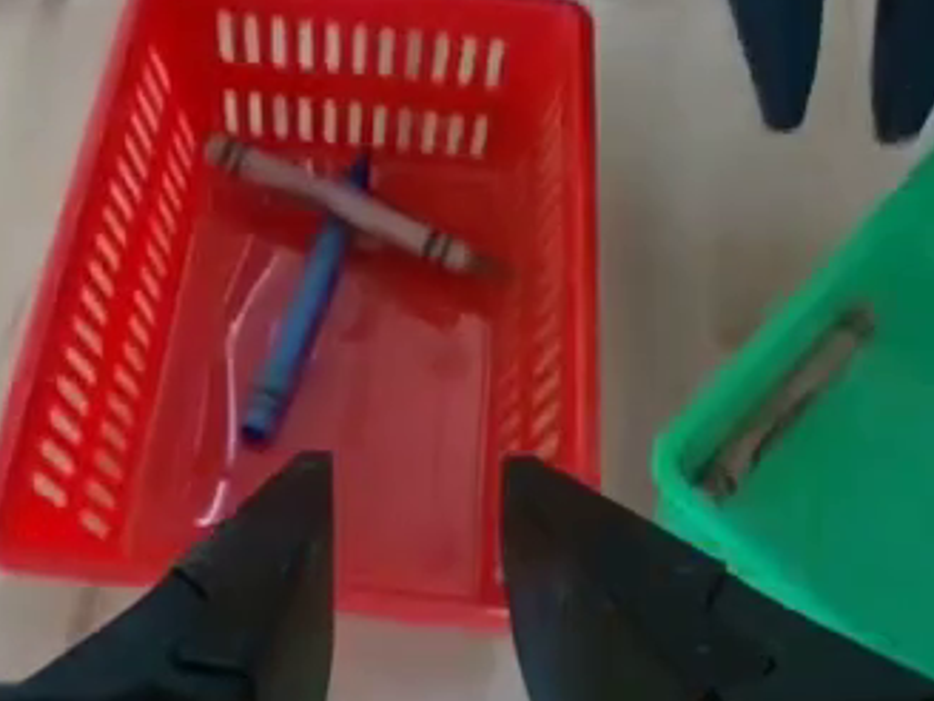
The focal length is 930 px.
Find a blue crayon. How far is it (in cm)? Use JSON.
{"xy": [280, 377], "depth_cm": 22.9}
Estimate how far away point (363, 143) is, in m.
0.262
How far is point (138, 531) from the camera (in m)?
0.218
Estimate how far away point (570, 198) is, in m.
0.199
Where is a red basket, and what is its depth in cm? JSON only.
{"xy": [331, 66], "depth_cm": 24.3}
